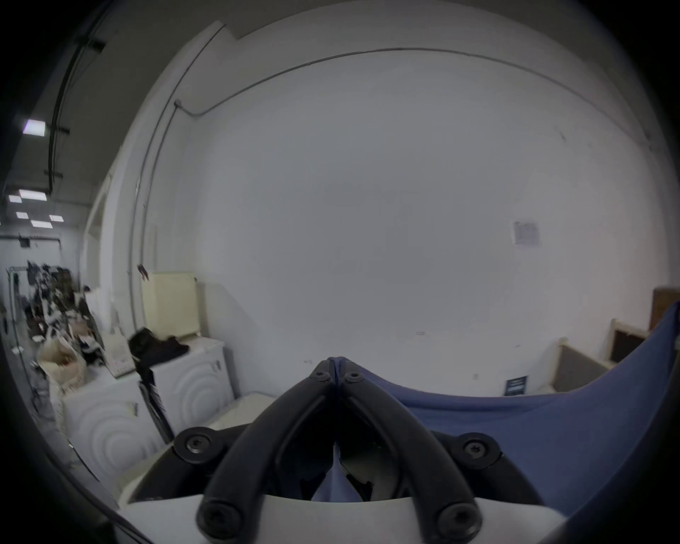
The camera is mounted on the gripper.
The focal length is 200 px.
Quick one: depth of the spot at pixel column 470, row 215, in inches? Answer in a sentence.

From the viewpoint of this photo, the spot at pixel column 470, row 215 is 34.5 inches away.

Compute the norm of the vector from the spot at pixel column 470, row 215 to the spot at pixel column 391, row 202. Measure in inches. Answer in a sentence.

The spot at pixel column 470, row 215 and the spot at pixel column 391, row 202 sit about 16.9 inches from each other.

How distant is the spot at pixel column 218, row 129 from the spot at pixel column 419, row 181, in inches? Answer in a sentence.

The vector from the spot at pixel column 419, row 181 to the spot at pixel column 218, row 129 has a length of 71.9 inches.

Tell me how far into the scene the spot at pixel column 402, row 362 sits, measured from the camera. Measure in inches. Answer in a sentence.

The distance between the lens and the spot at pixel column 402, row 362 is 38.3 inches.

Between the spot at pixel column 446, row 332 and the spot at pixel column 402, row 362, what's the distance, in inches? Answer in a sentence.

The estimated distance from the spot at pixel column 402, row 362 to the spot at pixel column 446, row 332 is 11.0 inches.

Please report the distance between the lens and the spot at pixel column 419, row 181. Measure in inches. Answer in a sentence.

In this image, the depth of the spot at pixel column 419, row 181 is roughly 37.1 inches.

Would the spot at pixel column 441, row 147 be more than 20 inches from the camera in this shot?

yes

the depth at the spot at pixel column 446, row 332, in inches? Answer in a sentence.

The spot at pixel column 446, row 332 lies at roughly 36.1 inches from the camera.

